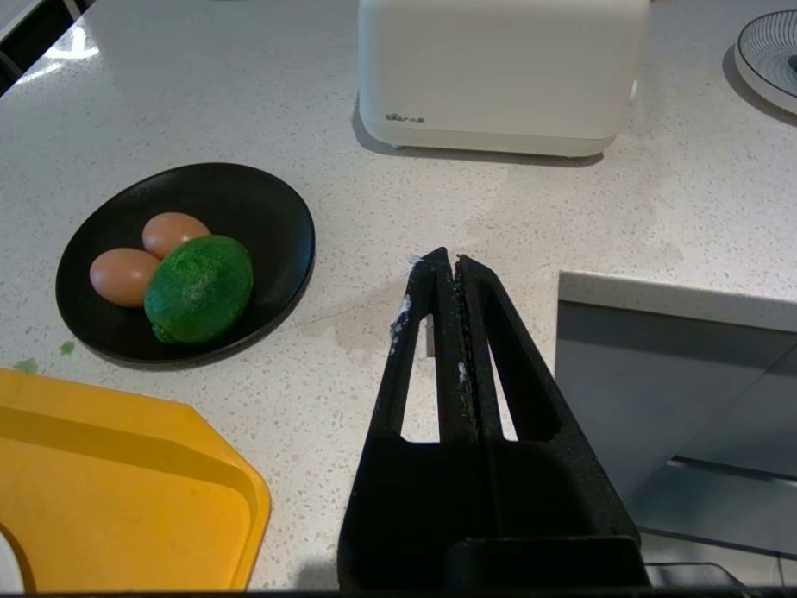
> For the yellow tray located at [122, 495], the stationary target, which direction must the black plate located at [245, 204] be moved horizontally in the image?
left
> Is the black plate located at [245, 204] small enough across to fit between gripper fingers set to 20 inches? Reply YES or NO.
YES.
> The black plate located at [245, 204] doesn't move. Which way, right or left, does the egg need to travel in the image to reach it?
right
